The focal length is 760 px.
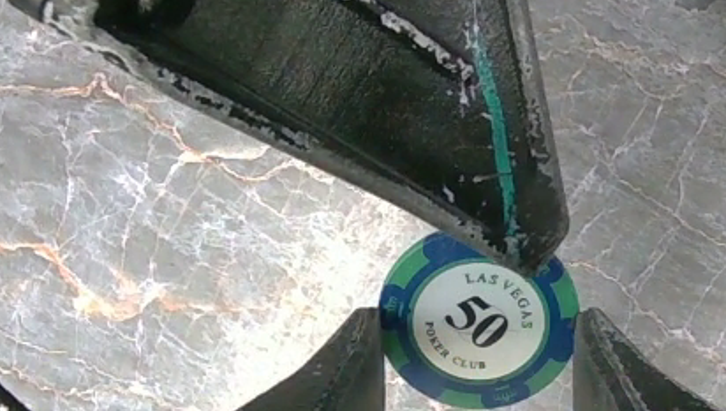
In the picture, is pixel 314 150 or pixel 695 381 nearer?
pixel 314 150

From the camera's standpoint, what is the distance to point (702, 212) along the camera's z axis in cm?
23.5

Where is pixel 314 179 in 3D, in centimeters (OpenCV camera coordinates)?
(-1.6, -0.9, 27.7)

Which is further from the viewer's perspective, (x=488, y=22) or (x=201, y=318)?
(x=201, y=318)

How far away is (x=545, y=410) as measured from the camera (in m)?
0.241

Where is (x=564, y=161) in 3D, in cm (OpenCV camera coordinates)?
(6.8, -1.5, 25.1)

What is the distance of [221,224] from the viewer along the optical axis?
28.5cm

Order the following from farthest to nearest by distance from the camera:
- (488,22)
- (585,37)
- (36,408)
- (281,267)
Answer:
(36,408) → (281,267) → (585,37) → (488,22)

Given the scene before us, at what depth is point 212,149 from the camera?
0.951 feet

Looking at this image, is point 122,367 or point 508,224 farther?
point 122,367

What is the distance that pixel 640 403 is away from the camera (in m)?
0.089

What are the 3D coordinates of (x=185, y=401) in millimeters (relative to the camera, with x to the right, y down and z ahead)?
(-61, 69, 279)

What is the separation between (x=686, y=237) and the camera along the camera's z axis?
9.27 inches

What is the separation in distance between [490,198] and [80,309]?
0.706ft

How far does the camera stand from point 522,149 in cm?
12.2

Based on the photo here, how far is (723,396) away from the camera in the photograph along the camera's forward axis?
225 mm

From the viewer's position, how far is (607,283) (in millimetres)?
241

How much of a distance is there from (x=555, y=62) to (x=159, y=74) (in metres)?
0.180

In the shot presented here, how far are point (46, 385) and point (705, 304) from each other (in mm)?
235

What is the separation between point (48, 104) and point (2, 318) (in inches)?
3.21

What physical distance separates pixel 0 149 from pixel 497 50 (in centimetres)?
25.3

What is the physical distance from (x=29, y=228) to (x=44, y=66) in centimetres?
6.2

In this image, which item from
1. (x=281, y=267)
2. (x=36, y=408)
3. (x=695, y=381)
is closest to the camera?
(x=695, y=381)
